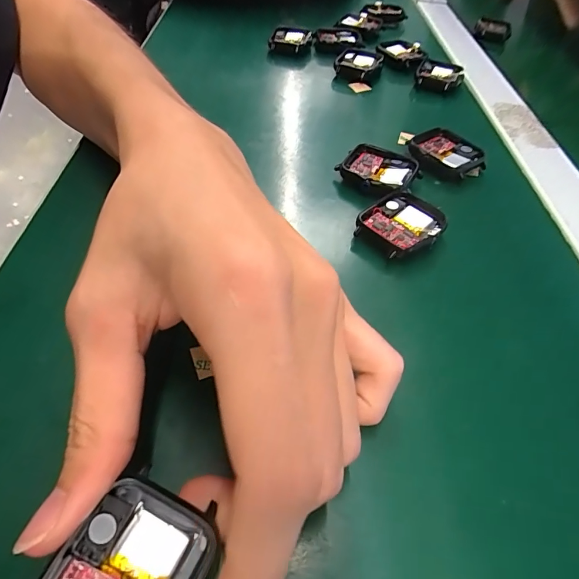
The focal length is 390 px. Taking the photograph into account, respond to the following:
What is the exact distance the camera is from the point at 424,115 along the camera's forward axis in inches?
13.55

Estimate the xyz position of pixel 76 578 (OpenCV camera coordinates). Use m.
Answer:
(-0.055, 0.075, 0.101)

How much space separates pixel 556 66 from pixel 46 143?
6.298ft

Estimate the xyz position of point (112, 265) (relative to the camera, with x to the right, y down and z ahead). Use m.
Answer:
(-0.053, -0.007, 0.117)

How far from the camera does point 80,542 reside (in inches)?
4.06

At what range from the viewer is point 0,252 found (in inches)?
46.95

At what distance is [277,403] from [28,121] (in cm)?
207.7

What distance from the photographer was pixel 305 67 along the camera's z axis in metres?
0.346

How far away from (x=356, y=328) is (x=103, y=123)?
0.154m

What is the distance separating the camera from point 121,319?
11.5 centimetres

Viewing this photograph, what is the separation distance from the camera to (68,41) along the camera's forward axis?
0.215 m

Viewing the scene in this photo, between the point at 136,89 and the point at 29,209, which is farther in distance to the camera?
the point at 29,209

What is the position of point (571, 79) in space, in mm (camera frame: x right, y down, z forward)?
(887, -660, 1221)

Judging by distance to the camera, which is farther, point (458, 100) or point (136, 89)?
point (458, 100)

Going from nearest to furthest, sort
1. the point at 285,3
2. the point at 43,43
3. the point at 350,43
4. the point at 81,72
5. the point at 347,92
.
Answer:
the point at 81,72 < the point at 43,43 < the point at 347,92 < the point at 350,43 < the point at 285,3

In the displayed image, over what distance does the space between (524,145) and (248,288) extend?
11.34 inches

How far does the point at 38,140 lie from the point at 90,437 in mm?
1993

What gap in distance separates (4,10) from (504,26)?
477 mm

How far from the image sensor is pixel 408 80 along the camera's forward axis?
0.344m

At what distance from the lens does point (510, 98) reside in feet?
1.070

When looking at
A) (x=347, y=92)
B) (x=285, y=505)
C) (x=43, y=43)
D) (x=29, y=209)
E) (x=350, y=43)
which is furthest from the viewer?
(x=29, y=209)

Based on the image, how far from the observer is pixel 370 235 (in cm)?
20.0

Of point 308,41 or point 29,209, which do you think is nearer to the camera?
point 308,41
